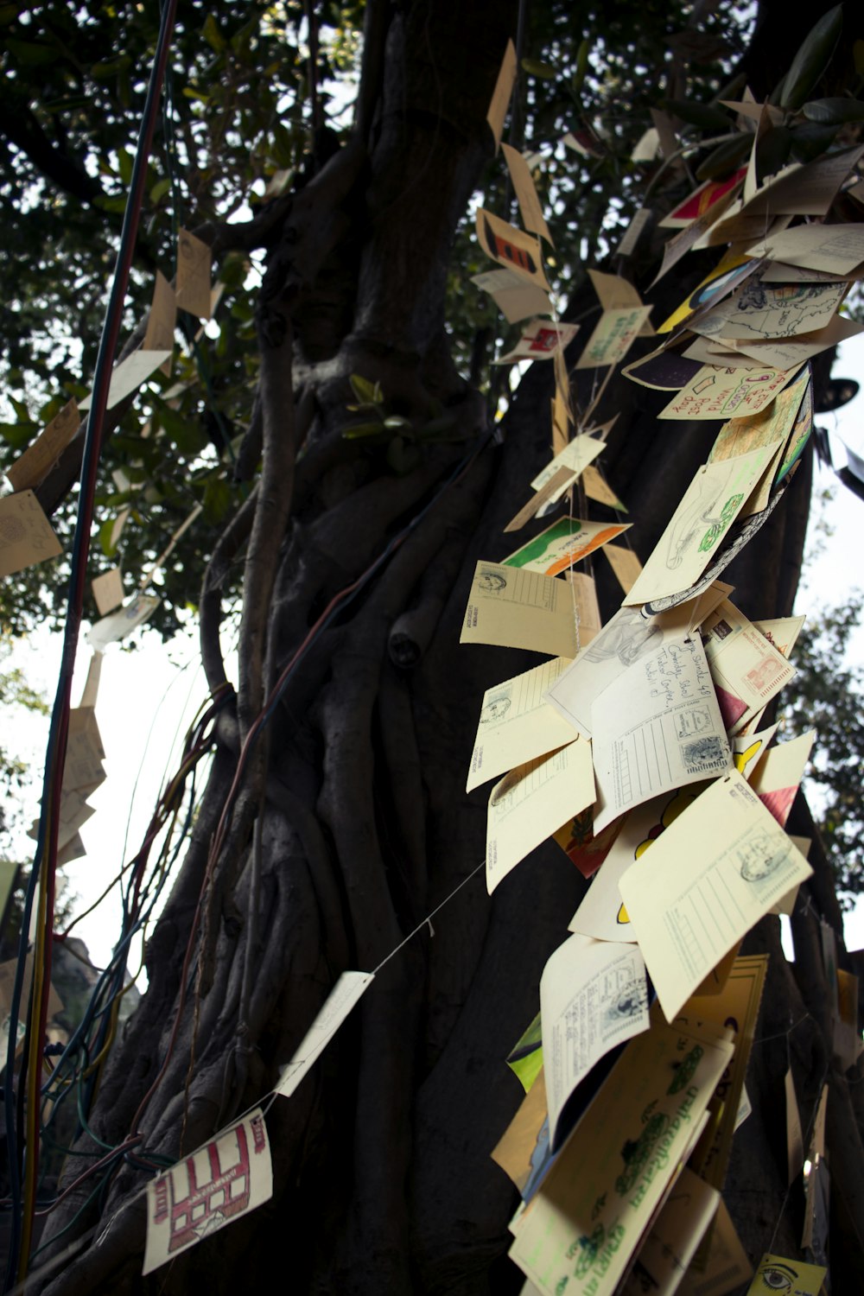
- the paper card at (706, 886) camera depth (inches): 41.9
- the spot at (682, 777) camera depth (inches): 45.9
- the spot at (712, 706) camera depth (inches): 47.6
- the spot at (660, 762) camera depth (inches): 46.9
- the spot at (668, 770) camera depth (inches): 46.5
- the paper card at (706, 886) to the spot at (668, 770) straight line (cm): 13.9
